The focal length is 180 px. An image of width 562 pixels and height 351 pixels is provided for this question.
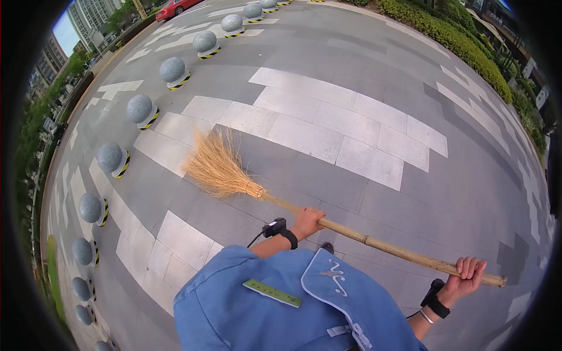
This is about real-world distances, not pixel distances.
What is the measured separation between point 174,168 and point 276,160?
3.219 ft

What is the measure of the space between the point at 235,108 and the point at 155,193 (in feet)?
3.81

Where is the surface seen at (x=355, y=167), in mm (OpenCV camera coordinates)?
(548, -49, 1416)

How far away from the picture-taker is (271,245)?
0.43 metres

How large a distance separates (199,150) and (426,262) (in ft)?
5.20

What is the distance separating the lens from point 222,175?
1049 mm

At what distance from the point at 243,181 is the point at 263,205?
0.38 meters

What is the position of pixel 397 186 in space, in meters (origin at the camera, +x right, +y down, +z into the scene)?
(0.949, 0.114, 1.365)

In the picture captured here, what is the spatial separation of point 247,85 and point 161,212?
5.254ft

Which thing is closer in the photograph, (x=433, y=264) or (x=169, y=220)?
(x=433, y=264)

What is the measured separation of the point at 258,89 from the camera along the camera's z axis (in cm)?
180.5

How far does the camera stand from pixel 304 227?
48.7 centimetres

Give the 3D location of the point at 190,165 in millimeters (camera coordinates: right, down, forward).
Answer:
(-786, -63, 1308)

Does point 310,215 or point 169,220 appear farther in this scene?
point 169,220

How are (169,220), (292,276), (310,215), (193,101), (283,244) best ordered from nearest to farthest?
(292,276)
(283,244)
(310,215)
(169,220)
(193,101)

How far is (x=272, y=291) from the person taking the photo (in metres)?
0.18

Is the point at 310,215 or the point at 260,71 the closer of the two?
the point at 310,215

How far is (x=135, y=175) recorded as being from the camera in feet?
4.80

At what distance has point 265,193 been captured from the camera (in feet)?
2.59

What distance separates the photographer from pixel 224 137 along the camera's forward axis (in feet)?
4.70

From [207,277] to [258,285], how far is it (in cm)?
6.0

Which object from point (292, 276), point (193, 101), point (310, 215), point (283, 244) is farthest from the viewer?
point (193, 101)

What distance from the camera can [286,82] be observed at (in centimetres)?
180.7
